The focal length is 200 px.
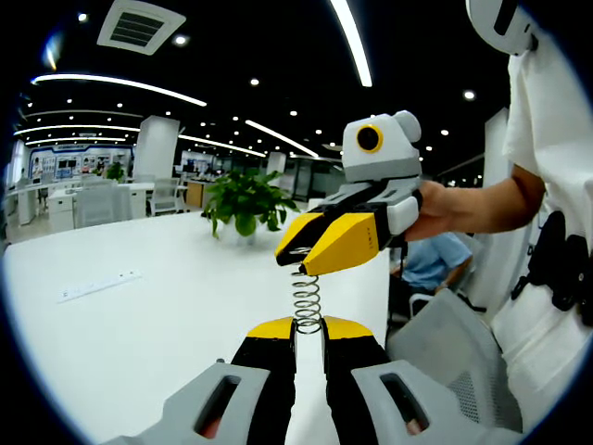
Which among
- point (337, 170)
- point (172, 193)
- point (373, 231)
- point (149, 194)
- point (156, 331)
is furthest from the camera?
point (337, 170)

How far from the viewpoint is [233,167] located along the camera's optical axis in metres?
5.994

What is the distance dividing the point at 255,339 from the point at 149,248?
689mm

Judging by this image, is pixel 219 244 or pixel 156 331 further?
pixel 219 244

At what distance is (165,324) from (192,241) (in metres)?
0.480

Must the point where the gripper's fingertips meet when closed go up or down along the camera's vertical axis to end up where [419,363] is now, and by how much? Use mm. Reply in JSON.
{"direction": "down", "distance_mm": 155}

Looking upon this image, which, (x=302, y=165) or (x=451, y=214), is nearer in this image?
(x=451, y=214)

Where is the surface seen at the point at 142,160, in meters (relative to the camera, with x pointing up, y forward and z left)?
(1.739, 3.671, 4.312)

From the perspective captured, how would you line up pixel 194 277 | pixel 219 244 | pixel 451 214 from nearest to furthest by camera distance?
pixel 451 214
pixel 194 277
pixel 219 244

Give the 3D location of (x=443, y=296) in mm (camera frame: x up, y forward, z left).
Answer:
(-124, 266, -246)

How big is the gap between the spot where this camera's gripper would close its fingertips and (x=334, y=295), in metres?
0.412

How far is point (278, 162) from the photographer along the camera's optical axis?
18.454 ft

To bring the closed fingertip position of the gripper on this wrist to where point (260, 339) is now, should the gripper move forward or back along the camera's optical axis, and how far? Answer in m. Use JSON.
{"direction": "back", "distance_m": 0.039}

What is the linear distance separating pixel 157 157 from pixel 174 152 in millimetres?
664

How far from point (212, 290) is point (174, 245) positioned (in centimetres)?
33.4

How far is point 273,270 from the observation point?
1.939 feet

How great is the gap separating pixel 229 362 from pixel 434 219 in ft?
1.143

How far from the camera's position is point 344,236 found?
0.324ft

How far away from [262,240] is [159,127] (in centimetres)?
565.1

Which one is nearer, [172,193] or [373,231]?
[373,231]

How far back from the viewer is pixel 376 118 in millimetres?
158

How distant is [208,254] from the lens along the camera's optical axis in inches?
23.89

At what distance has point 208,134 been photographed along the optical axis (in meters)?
5.435

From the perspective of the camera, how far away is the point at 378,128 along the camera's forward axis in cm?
15.7

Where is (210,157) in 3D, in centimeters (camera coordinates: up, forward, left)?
(231.4, 575.7, 312.8)

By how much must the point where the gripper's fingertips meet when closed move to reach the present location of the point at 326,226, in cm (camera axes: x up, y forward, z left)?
(5.8, 2.0, -1.2)

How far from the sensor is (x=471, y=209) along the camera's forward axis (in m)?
0.180
